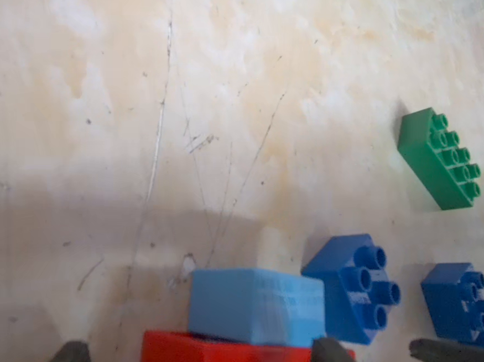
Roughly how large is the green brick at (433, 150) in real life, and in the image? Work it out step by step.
Real span: about 6.9 cm
Opposite edges: (409, 114), (470, 205)
Span in the image = sqrt((470 - 409)^2 + (205 - 114)^2) = 110 px
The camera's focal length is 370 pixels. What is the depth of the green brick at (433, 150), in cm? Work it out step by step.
Distance from the camera = focal length * real span / span in the image = 370 * 6.9 / 110 = 23.2 cm
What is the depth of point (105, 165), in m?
0.121
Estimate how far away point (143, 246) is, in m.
0.123
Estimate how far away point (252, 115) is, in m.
0.170
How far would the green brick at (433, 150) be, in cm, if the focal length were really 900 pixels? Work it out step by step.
Distance from the camera = focal length * real span / span in the image = 900 * 6.9 / 110 = 56.5 cm
